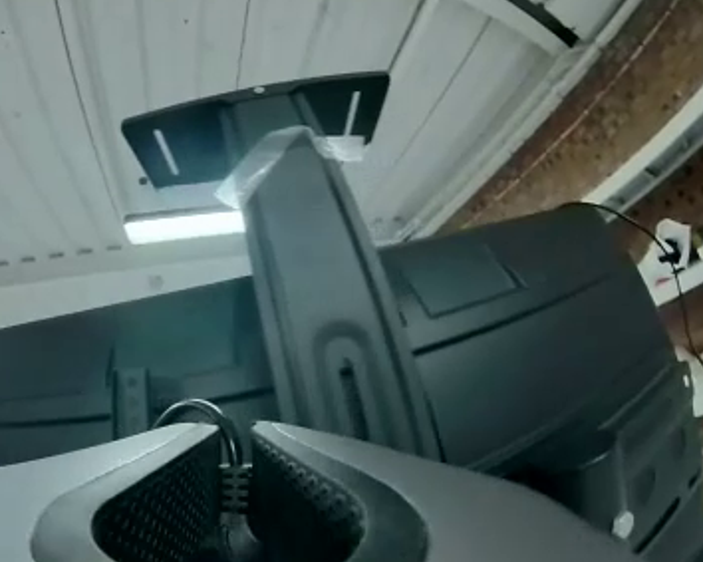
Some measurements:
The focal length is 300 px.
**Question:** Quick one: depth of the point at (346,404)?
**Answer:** About 0.153 m

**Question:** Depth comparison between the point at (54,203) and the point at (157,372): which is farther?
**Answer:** The point at (54,203)

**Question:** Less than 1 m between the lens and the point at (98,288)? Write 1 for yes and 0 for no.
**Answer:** 0

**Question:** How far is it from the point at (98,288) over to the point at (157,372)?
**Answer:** About 2.528 m

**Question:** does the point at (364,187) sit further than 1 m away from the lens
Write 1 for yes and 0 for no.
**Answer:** 1

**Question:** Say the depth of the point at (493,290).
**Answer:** About 0.346 m

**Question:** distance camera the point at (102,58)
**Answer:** About 0.754 m

